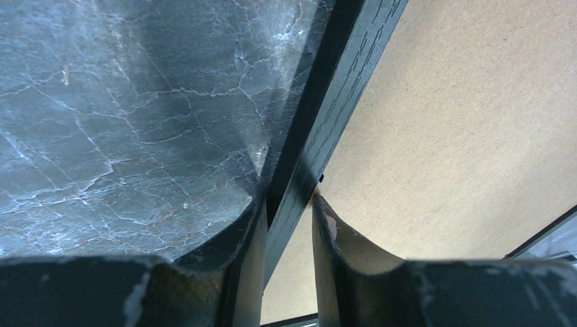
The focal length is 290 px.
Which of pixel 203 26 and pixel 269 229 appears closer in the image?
pixel 203 26

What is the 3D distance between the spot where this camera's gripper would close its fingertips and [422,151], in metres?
0.07

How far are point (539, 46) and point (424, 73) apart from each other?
0.06m

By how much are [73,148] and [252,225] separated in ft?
0.22

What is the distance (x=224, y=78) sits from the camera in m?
0.10

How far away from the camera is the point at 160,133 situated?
10.8 cm

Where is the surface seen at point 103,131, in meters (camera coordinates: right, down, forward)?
(-0.066, -0.011, 0.101)

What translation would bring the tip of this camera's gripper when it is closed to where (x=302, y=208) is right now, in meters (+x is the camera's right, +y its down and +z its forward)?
(0.007, 0.004, 0.001)

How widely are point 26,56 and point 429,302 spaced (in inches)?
4.30

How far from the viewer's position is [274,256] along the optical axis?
0.581 feet

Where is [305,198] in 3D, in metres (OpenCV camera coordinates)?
(0.006, 0.017, 0.145)

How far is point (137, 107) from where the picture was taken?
0.10 m

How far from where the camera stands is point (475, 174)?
18.4 centimetres

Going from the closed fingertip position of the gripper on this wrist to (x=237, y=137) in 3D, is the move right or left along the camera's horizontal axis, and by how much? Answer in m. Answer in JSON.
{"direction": "left", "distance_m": 0.021}

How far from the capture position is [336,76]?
103 millimetres

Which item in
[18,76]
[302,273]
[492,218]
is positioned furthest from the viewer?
[492,218]

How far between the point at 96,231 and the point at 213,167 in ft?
0.21

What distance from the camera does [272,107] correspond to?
115 millimetres

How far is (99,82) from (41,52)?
0.01 metres

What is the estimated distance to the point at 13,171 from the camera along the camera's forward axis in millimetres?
101

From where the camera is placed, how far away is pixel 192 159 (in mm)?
121

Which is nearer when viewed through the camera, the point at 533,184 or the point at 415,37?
the point at 415,37

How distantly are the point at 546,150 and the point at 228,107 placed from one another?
20.8 cm

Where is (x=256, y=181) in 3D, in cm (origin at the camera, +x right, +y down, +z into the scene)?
(-1.8, 0.8, 14.2)

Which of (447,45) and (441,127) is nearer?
(447,45)

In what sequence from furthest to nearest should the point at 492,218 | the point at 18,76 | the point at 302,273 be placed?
the point at 492,218 → the point at 302,273 → the point at 18,76

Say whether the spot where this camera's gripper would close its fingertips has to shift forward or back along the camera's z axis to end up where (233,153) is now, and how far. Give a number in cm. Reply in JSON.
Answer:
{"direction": "back", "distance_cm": 2.4}
